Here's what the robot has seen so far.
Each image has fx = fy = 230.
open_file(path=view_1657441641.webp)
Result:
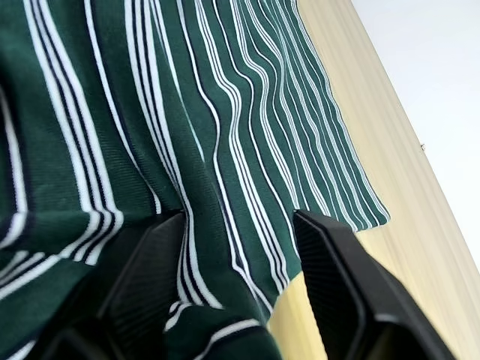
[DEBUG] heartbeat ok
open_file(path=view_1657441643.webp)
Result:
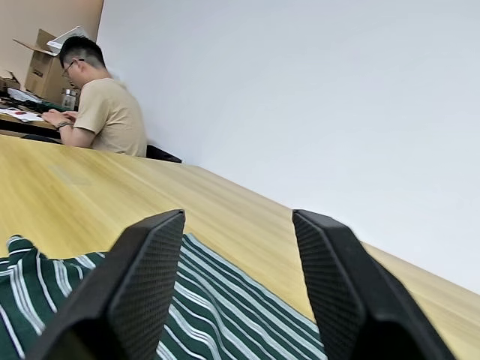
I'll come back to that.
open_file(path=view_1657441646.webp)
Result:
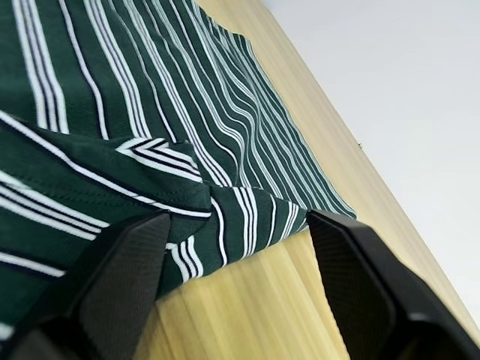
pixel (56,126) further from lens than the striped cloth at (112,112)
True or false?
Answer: False.
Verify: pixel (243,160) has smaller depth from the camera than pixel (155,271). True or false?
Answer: False.
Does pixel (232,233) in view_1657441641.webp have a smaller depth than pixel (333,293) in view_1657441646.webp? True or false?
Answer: False.
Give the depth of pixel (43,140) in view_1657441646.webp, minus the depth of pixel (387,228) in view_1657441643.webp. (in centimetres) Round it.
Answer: -54cm.
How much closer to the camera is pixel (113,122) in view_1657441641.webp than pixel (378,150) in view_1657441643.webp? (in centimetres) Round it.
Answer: 54cm.
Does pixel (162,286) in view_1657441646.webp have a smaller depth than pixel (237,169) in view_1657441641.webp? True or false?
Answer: True.
